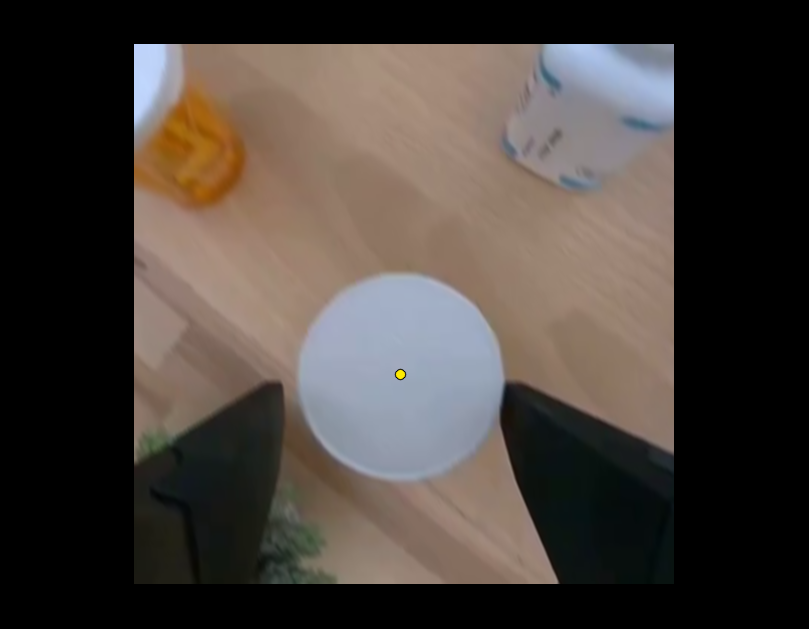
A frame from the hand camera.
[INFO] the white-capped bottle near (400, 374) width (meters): 0.044
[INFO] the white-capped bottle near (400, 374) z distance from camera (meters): 0.104
